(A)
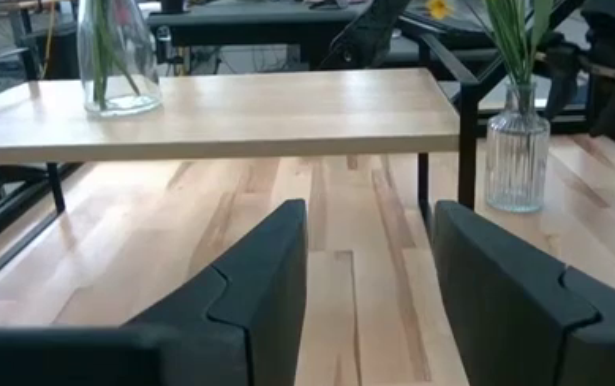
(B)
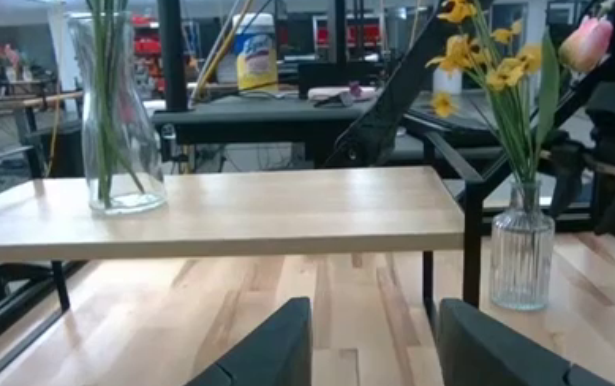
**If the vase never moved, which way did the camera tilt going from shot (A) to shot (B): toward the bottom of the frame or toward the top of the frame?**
toward the top of the frame

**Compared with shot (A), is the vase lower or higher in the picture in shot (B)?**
lower

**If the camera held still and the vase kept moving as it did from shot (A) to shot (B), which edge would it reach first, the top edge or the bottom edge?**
the bottom edge

